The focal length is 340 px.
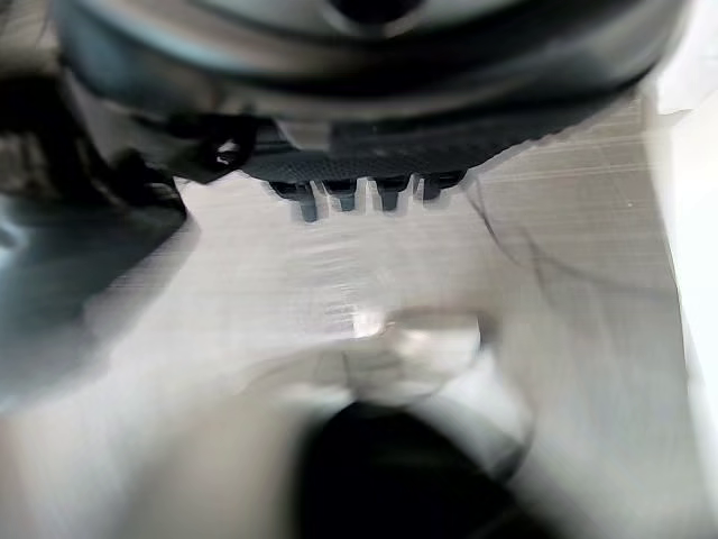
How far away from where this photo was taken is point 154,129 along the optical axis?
0.05 metres

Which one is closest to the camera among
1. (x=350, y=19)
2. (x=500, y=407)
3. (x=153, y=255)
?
(x=350, y=19)

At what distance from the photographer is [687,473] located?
192 mm

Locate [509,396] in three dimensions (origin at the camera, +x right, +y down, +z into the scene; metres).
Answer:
(0.069, 0.058, 0.162)

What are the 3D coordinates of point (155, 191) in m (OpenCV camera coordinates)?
(-0.038, -0.015, 0.062)

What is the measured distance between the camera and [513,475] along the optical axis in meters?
0.16

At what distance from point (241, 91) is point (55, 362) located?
0.07m

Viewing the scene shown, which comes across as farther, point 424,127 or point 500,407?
point 500,407

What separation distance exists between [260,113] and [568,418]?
201mm

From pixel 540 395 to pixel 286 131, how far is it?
6.87 inches

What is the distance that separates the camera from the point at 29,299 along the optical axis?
87mm

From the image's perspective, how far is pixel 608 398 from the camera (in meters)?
0.18

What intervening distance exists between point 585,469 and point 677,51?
0.45 metres

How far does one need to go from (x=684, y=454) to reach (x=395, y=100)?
280 mm

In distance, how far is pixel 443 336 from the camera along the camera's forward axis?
0.551 feet

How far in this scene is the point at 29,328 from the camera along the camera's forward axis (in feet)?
0.29

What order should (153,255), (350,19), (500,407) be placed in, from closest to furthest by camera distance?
(350,19) → (153,255) → (500,407)

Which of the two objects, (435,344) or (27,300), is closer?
(27,300)

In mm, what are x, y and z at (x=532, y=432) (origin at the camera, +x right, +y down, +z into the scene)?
(82, 77, 166)

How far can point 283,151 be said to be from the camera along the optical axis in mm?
63

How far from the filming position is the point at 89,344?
0.08 metres

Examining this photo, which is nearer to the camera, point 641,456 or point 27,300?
point 27,300

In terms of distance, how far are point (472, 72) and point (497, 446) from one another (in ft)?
0.53
